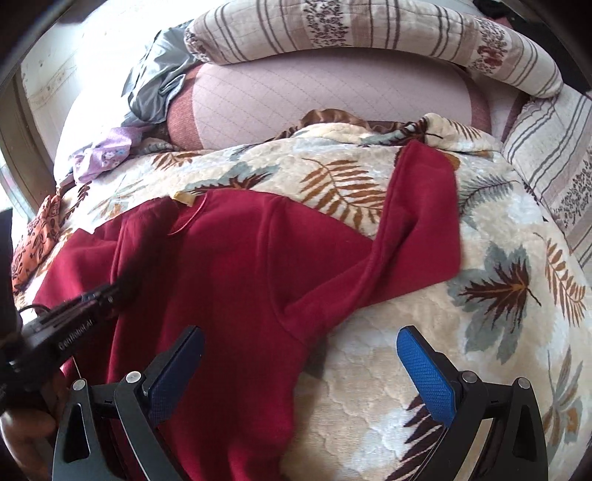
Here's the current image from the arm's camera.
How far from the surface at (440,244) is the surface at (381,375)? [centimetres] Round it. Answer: About 14 cm.
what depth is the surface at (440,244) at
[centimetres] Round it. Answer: 19 cm from the camera.
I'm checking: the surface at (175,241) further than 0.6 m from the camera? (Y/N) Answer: N
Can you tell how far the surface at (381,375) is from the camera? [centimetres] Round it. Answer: Around 15 cm.
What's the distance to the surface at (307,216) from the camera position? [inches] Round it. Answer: Maybe 9 in.
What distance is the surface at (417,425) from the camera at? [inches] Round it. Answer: Around 5 in.
